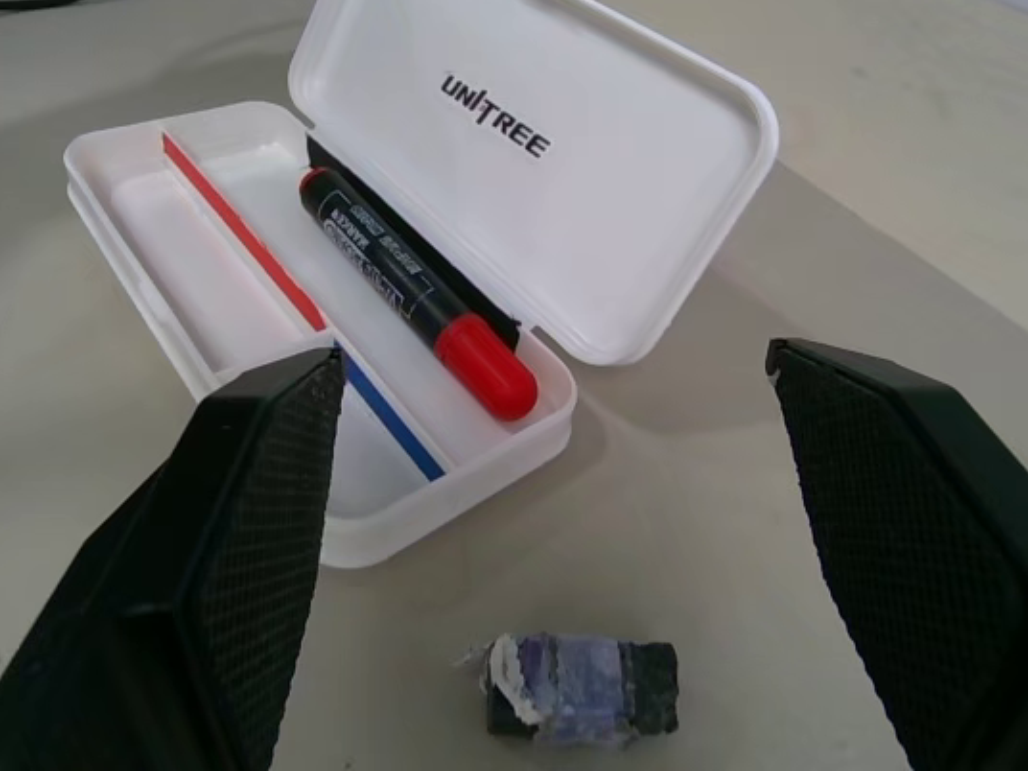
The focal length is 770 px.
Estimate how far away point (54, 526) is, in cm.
16.2
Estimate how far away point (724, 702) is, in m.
0.150
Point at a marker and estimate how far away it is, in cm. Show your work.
Pixel: (409, 286)
Opposite edges: (397, 313), (436, 275)
Apparent size = √((436 - 397)² + (313 - 275)²) = 54 px
Real size ≈ 1.5 cm
Distance from the camera = focal length · real size / apparent size = 770 · 1.5 / 54 = 21.4 cm
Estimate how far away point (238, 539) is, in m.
0.065
